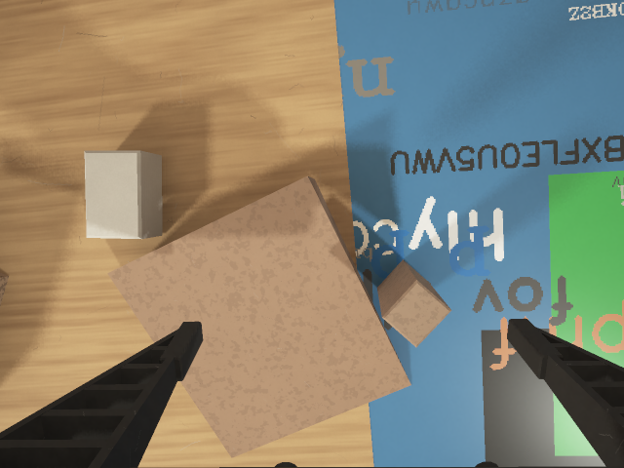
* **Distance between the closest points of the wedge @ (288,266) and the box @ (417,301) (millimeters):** 5
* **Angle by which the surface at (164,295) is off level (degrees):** 14
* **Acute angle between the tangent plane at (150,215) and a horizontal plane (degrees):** 90
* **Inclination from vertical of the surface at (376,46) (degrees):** 90
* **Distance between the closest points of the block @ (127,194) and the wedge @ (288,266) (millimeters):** 8
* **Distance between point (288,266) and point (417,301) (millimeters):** 67
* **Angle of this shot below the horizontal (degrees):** 82
